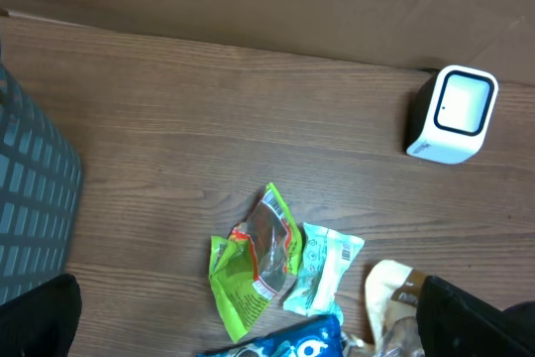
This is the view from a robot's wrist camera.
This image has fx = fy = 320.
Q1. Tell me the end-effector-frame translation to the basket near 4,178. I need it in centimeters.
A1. Left by 20.6 centimetres, down by 4.7 centimetres, forward by 17.3 centimetres.

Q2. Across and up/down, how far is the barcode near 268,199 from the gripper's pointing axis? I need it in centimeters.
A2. Right by 3.1 centimetres, down by 14.3 centimetres.

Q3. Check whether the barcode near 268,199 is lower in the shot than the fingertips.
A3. No.

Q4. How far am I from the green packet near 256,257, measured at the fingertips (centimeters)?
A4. Roughly 31.9 centimetres.

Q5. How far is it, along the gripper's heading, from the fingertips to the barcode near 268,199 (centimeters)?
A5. Roughly 30.6 centimetres.

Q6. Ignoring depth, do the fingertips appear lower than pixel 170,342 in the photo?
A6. No.

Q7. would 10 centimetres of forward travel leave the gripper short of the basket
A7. Yes.

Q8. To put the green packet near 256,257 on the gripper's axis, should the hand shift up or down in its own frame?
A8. Down.

